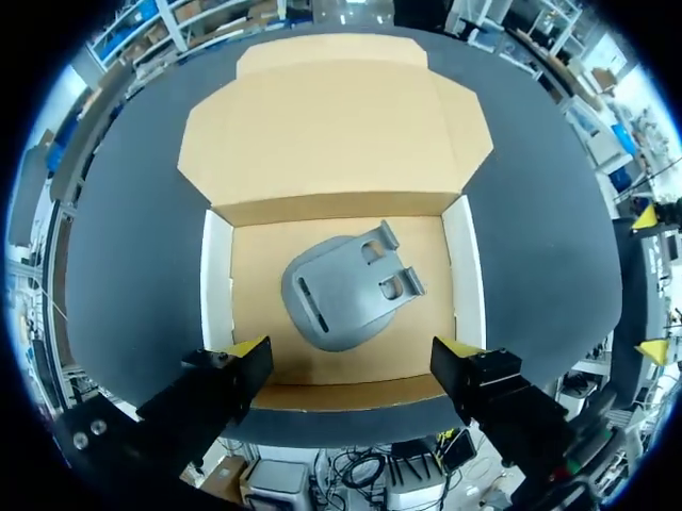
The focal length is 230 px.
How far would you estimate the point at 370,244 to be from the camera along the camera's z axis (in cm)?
18.5

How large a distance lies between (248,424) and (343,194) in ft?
0.722

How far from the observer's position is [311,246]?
0.186 meters

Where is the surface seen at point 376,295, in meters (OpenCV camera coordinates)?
(0.020, 0.025, 0.175)

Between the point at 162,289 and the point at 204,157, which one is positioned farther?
the point at 162,289

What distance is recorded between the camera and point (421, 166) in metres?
0.157

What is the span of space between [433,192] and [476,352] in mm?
121

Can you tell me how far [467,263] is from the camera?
6.69 inches

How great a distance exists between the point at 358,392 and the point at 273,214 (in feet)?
0.519

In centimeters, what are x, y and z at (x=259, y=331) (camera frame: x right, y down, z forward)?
(-7.8, 5.8, 17.4)

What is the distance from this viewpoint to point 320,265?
7.04 inches

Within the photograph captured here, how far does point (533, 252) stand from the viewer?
0.193 metres

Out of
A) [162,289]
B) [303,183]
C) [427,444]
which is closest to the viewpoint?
[303,183]

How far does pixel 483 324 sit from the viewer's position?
14.8 cm

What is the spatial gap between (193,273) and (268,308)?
0.288ft

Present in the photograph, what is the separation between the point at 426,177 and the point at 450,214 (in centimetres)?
4.9

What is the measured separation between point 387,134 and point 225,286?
190mm

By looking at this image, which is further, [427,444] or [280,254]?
[427,444]

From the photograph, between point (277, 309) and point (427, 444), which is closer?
point (277, 309)

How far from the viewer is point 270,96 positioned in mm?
153

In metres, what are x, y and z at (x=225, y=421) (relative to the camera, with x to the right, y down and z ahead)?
(-0.042, 0.053, 0.052)

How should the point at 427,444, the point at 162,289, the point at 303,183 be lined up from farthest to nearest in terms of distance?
1. the point at 427,444
2. the point at 162,289
3. the point at 303,183

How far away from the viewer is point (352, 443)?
0.506ft
